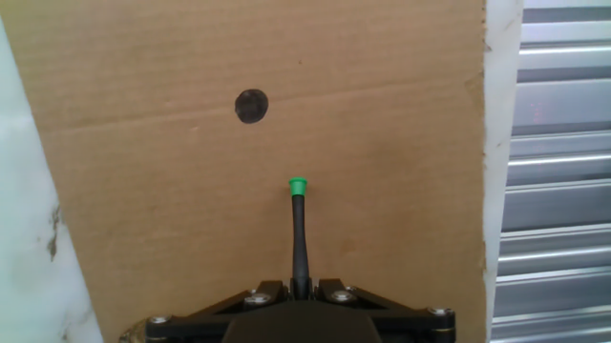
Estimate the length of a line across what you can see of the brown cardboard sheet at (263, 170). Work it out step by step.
Physical size ≈ 29.3 cm
Endpoints: (52, 171), (482, 170)
Apparent size = √((482 - 52)² + (171 - 170)²) = 430 px
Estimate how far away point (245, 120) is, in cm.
28.1
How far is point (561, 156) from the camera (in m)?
0.325
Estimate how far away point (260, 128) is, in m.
0.283
